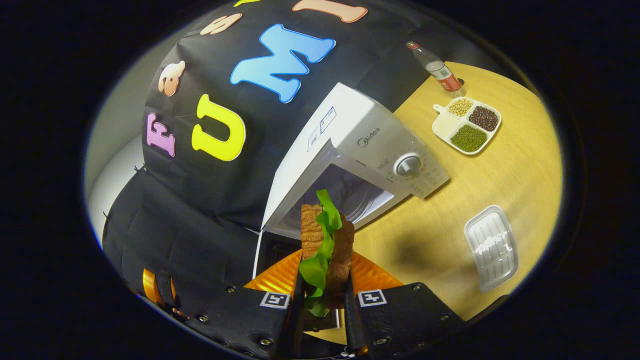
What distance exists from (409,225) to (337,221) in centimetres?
28.1

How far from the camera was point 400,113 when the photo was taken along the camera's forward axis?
1.518 feet

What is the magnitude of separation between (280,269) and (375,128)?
7.61 inches

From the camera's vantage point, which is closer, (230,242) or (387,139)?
(387,139)

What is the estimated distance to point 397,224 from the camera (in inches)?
13.21

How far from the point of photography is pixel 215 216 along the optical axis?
0.816 meters

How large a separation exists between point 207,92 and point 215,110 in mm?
106

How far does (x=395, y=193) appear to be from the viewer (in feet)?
1.039

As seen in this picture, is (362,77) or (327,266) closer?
(327,266)

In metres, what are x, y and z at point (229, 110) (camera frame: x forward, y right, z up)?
(0.480, -0.351, 0.318)

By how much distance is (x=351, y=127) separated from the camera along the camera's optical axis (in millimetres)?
181

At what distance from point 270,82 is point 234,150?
1.149 feet

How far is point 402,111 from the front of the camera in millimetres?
456

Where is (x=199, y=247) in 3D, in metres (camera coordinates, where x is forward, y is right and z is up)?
(0.824, -0.898, -0.540)

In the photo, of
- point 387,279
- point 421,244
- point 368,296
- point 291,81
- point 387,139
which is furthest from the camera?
point 291,81

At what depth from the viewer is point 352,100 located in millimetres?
207

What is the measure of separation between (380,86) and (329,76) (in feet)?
0.591

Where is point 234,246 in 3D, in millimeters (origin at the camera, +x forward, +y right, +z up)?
(841, -557, -459)

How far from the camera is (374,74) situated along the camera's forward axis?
0.400 metres

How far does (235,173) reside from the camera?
687mm

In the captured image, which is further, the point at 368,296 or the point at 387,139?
the point at 387,139

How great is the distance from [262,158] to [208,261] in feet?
3.340

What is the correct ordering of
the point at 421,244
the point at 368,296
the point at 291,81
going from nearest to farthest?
the point at 368,296 → the point at 421,244 → the point at 291,81
